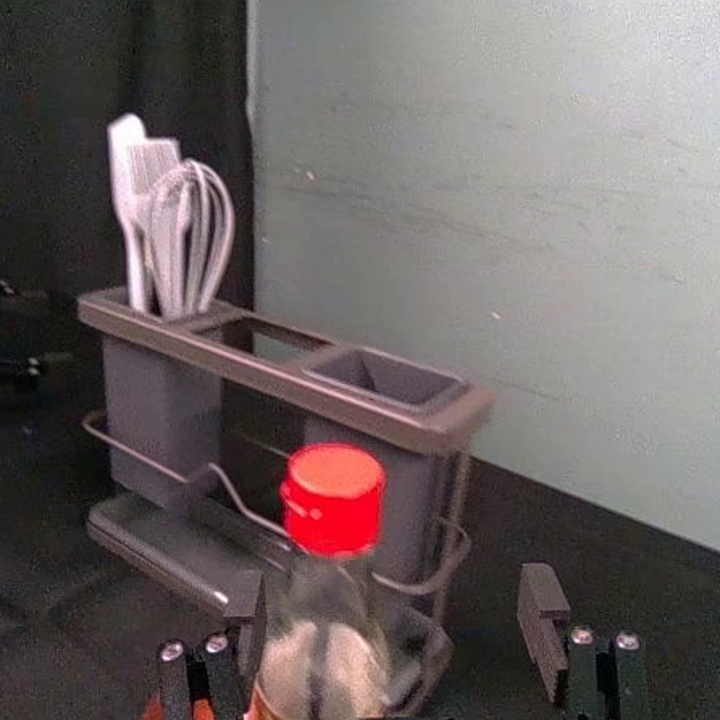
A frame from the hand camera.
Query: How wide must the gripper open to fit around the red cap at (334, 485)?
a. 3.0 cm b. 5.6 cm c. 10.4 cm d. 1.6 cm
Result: a
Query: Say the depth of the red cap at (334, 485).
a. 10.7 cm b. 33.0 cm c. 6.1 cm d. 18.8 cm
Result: d
